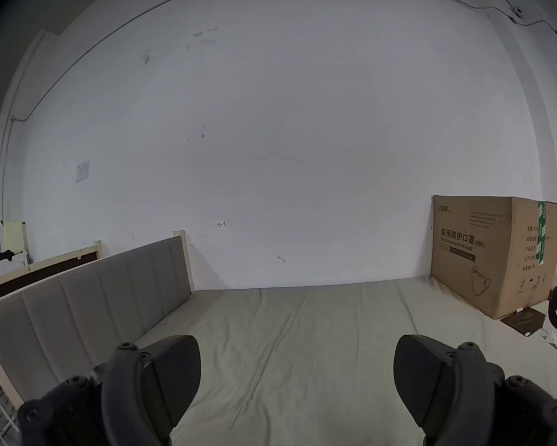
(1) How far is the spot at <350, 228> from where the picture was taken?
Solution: 1106 mm
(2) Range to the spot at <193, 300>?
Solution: 1053 mm
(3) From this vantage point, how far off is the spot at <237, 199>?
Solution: 1171 mm
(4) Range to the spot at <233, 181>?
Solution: 1164 mm
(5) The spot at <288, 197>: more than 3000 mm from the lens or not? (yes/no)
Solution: no
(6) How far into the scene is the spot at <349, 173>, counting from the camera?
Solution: 1081 mm
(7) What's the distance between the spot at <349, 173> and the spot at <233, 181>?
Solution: 634 mm
